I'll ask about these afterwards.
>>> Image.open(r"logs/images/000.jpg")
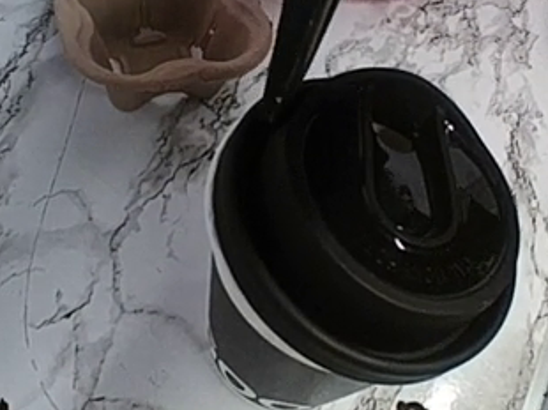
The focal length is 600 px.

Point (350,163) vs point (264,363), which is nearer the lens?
Point (350,163)
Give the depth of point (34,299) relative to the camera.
Approx. 9.4 inches
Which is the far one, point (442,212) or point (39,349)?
Point (39,349)
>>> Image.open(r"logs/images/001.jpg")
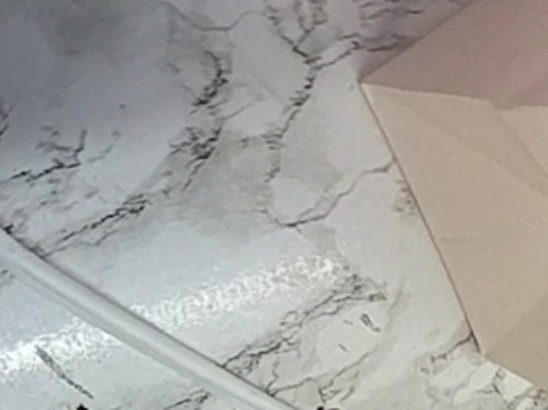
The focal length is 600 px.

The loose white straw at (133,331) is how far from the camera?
Approx. 8.3 inches
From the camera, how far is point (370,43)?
Approx. 8.8 inches
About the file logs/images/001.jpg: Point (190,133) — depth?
Approx. 8.0 inches
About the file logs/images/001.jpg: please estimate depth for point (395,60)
Approx. 8.8 inches
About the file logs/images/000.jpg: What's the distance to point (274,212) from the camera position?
Approx. 5.4 inches
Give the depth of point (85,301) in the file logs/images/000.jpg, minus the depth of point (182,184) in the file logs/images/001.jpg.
1.5 inches
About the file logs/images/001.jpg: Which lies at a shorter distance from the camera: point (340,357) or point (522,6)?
Point (522,6)
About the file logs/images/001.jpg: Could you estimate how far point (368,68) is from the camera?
Approx. 8.9 inches
